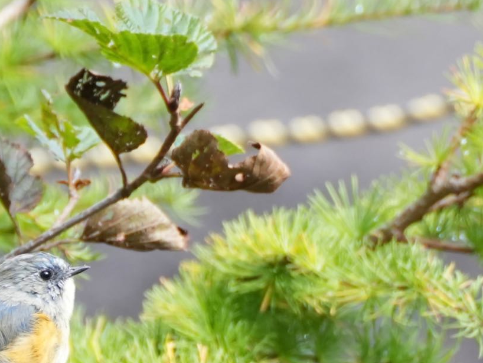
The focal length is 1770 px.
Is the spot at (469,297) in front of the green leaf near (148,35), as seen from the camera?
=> no
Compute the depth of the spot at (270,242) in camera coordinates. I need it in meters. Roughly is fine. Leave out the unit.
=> 1.09
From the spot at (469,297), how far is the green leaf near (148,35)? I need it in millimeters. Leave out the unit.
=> 396
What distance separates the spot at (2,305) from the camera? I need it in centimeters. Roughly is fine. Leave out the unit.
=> 99
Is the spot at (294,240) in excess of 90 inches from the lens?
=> no
